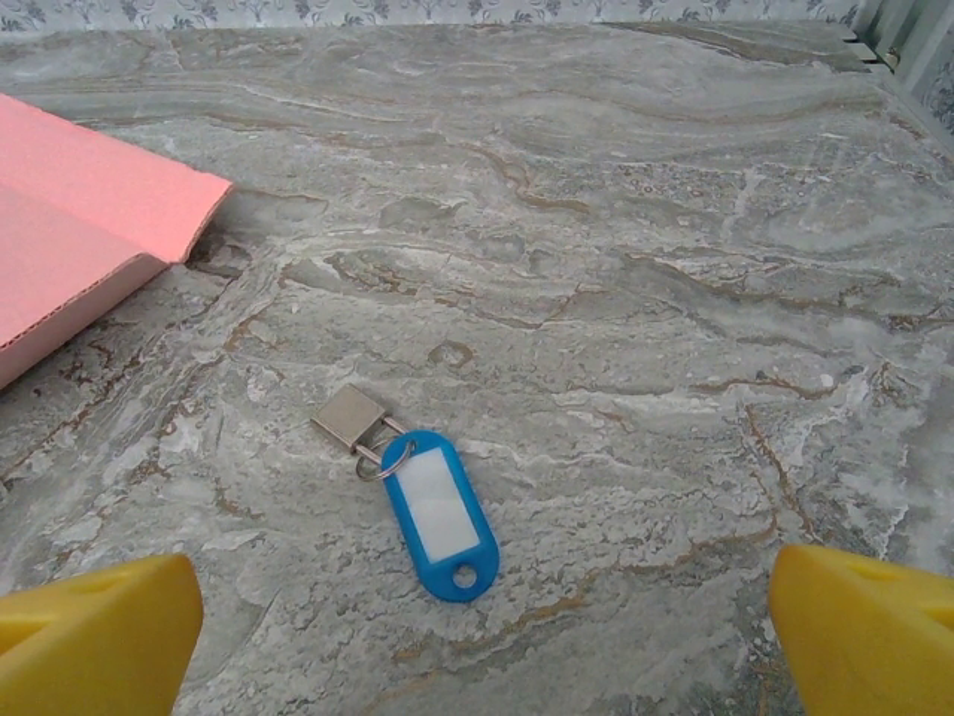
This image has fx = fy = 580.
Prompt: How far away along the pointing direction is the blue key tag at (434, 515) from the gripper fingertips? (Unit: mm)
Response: Looks like 55 millimeters.

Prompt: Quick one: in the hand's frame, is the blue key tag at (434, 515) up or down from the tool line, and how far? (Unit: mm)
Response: You'd move 33 millimeters down.

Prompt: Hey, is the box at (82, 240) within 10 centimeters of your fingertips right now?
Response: no

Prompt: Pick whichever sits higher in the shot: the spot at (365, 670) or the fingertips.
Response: In the shot, the fingertips appear higher than the spot at (365, 670).

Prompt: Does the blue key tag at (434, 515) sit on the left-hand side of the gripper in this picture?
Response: yes

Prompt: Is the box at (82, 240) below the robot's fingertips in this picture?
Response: No.

